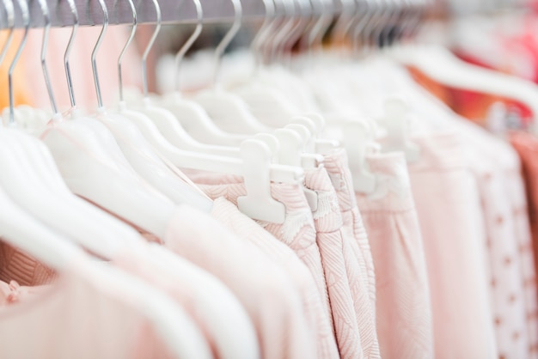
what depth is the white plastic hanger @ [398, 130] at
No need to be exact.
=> 33 inches
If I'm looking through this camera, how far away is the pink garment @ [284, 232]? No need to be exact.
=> 26 inches
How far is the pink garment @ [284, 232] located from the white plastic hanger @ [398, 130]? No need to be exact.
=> 9 inches
